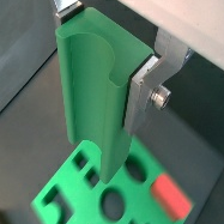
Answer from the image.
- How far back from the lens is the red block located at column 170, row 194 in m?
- About 0.324 m from the camera.
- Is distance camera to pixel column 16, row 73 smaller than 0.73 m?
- yes
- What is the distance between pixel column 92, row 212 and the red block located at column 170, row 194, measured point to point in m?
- Looks like 0.148 m.
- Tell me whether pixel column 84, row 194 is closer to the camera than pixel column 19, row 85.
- yes
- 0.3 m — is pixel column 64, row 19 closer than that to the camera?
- yes
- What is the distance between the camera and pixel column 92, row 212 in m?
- Looks like 0.360 m.
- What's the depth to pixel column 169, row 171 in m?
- I'd say 0.438 m.
